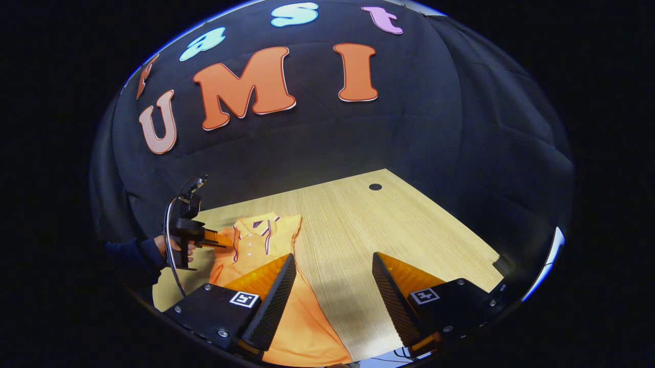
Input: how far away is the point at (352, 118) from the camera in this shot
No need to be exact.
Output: It's roughly 56 cm from the lens.
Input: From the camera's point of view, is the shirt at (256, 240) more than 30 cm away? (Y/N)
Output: Y.
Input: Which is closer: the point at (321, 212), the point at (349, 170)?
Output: Going with the point at (321, 212).
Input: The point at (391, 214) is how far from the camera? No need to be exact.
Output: 46 cm from the camera.
